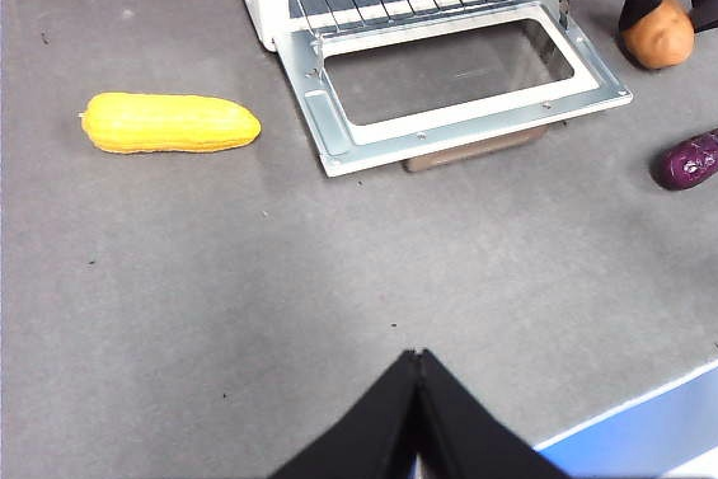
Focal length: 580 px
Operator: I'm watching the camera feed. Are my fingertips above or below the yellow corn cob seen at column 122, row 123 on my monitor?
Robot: below
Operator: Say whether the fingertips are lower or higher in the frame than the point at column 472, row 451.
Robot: higher
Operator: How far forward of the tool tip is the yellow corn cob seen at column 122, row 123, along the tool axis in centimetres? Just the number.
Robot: 35.9
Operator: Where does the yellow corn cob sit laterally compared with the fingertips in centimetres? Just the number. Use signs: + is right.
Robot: -23.3
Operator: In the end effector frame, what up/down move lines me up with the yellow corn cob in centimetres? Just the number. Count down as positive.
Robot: -0.6
